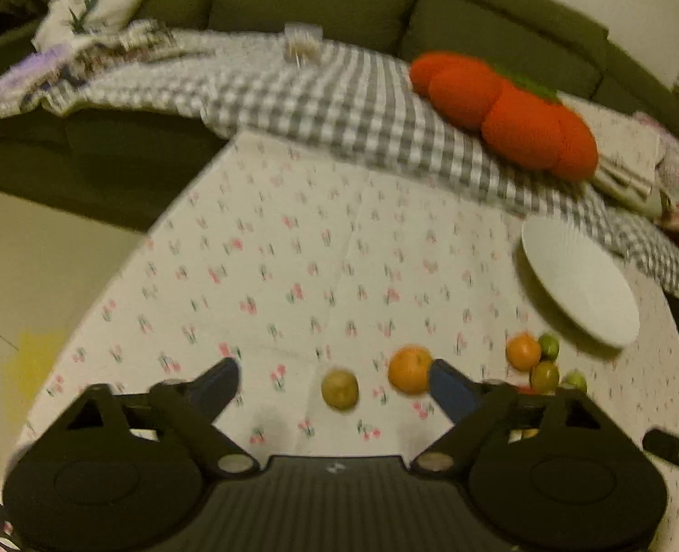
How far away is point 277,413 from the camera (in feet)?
0.681

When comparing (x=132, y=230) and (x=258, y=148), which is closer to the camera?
(x=258, y=148)

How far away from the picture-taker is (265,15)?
0.729 metres

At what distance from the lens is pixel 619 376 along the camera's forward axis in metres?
0.297

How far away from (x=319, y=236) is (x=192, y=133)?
0.948 ft

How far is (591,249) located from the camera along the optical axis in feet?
1.320

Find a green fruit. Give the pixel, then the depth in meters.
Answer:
(339, 389), 0.213 meters

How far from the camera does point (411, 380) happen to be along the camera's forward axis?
22.9 cm

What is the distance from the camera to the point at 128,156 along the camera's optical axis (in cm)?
49.1

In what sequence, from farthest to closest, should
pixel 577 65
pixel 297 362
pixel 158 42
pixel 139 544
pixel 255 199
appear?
pixel 577 65 → pixel 158 42 → pixel 255 199 → pixel 297 362 → pixel 139 544

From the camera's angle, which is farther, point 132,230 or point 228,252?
point 132,230

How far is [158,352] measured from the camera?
0.696ft

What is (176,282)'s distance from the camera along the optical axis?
0.254m

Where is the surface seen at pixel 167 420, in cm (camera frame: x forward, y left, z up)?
(7.2, 4.3, -3.6)

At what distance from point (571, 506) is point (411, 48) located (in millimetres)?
1000

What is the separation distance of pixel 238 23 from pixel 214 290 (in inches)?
35.53

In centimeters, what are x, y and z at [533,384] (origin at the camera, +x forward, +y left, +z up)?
(26.2, -17.6, -9.7)

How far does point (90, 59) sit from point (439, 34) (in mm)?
860
